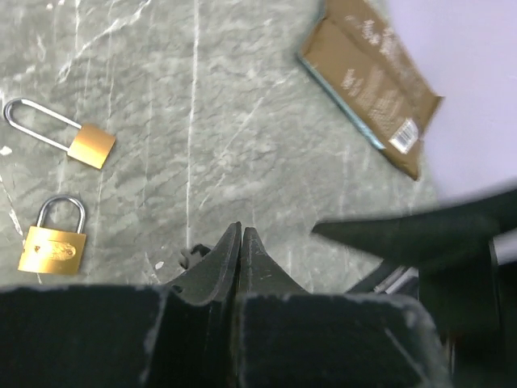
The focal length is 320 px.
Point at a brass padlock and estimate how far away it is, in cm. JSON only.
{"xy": [52, 250], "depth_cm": 22.4}
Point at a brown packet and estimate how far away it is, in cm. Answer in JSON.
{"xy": [352, 52], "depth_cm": 42.7}
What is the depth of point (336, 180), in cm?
42.6
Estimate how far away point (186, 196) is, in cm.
30.0
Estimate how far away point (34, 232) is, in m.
0.22
